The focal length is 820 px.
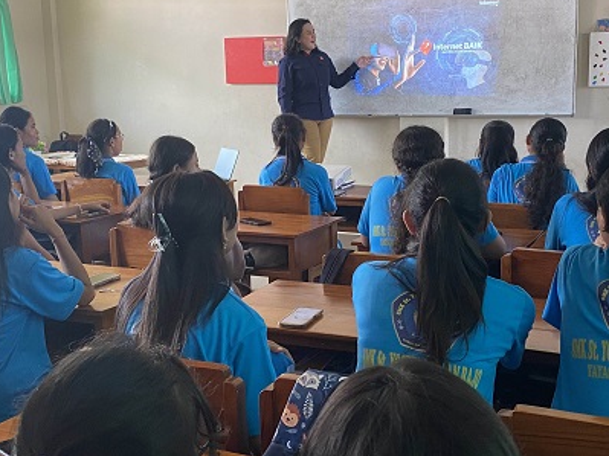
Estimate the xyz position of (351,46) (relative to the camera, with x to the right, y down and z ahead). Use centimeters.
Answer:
(39, -148, 670)

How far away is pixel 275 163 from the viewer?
4588 millimetres

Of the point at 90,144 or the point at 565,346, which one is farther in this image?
the point at 90,144

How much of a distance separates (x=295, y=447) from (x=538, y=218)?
7.80 ft

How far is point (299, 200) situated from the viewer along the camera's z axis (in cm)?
426

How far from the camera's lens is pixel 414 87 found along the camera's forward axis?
257 inches

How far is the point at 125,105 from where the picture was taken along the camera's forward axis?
7880 mm

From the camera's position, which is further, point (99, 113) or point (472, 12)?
point (99, 113)

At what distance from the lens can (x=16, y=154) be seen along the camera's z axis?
432 cm

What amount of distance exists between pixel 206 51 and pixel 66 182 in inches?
108

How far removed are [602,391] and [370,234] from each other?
190 centimetres

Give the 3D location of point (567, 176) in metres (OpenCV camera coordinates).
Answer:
(1.21, -0.24, 3.74)

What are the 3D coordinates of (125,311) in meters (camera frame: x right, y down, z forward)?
(-0.43, 0.20, 2.00)

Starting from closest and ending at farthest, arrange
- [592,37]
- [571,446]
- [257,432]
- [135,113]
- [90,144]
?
[571,446], [257,432], [90,144], [592,37], [135,113]

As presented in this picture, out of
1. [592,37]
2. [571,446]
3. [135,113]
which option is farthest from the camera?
[135,113]

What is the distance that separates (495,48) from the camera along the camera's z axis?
615 centimetres

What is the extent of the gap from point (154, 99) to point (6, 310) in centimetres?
572

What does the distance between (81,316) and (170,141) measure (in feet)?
4.75

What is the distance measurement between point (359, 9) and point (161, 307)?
16.8 ft

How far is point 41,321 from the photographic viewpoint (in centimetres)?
237

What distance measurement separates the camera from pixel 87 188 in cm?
466

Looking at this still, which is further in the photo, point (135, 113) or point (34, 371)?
point (135, 113)

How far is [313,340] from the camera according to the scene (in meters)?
2.42
